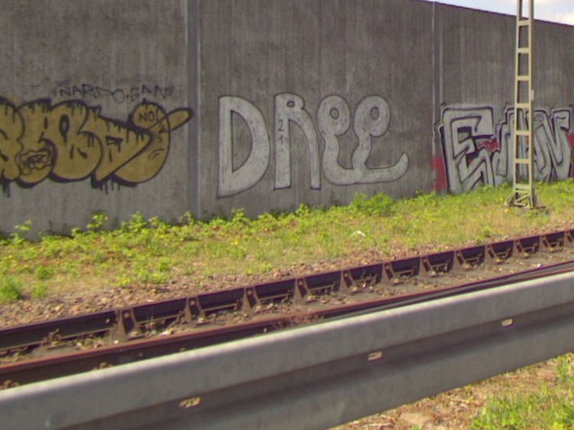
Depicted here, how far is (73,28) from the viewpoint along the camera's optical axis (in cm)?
1123

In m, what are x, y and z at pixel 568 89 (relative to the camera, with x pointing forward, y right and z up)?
(19.64, 7.26, 3.09)

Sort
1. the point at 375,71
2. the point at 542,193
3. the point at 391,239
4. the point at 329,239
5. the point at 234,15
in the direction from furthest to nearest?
the point at 542,193 → the point at 375,71 → the point at 234,15 → the point at 391,239 → the point at 329,239

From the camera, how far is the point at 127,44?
11.8m

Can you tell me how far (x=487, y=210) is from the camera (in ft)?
48.1

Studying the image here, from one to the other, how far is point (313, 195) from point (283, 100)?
1.77 meters

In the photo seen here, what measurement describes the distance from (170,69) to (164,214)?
2.16 metres

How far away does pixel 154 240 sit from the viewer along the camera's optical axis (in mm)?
10348

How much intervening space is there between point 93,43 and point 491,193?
8907 millimetres

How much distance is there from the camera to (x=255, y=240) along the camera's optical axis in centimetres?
1111

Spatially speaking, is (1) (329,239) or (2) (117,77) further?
(2) (117,77)

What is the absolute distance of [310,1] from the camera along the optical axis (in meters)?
13.9

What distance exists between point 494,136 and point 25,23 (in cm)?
1073

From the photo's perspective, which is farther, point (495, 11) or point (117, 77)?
point (495, 11)

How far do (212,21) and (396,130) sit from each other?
4.67 metres

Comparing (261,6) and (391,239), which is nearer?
(391,239)

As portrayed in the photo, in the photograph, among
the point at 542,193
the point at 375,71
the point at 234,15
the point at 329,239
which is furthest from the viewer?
the point at 542,193

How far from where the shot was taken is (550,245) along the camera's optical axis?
10.4 meters

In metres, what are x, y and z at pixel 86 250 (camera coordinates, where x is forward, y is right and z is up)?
(10.49, -2.55, -0.40)

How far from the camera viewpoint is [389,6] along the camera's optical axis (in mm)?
15126

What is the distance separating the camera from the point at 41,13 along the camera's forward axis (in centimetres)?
1095

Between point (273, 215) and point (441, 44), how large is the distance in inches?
234

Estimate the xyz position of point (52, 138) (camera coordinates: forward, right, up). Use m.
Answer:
(11.20, -3.24, 1.04)
